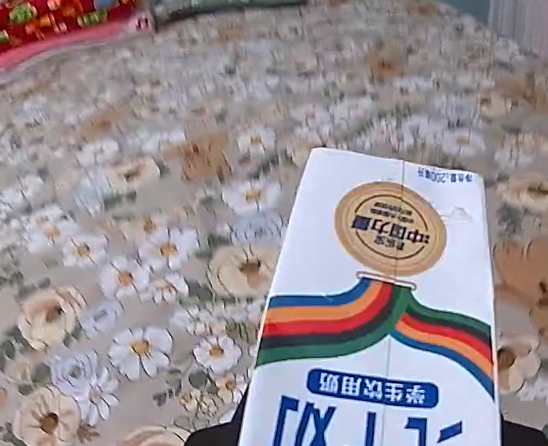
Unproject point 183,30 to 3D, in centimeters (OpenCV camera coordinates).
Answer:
(-31.3, -62.1, 150.0)

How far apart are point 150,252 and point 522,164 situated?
0.51m

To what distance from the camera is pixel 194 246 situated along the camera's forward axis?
0.57 meters

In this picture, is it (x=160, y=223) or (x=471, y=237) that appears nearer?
(x=471, y=237)

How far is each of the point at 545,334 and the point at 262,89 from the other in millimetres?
729

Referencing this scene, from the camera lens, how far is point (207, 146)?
0.78 m

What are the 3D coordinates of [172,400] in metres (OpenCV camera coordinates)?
(-0.092, 0.149, 0.401)

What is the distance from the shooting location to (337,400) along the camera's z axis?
0.273 feet

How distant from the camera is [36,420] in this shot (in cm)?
39.7

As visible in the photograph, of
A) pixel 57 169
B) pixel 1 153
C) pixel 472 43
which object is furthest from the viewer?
pixel 472 43

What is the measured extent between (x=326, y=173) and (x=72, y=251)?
55.2 centimetres

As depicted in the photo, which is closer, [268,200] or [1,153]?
[268,200]

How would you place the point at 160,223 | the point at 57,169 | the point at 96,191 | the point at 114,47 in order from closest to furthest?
the point at 160,223, the point at 96,191, the point at 57,169, the point at 114,47

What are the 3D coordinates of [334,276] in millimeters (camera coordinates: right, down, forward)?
(12, 11, 102)

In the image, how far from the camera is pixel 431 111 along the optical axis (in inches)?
31.28

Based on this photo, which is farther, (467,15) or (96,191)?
(467,15)

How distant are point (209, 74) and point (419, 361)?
1079 millimetres

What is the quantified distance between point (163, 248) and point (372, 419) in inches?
20.28

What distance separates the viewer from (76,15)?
4.636ft

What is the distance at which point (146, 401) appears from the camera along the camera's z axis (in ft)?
1.32

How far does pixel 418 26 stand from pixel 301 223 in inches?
52.11

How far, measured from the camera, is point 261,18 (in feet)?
4.86

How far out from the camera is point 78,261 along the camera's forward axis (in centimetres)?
57.7
